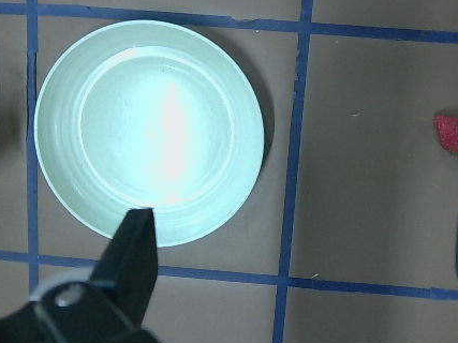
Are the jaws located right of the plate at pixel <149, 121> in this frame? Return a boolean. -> true
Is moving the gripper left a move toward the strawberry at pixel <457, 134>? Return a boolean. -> false
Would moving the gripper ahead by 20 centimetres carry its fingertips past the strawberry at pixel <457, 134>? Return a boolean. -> false
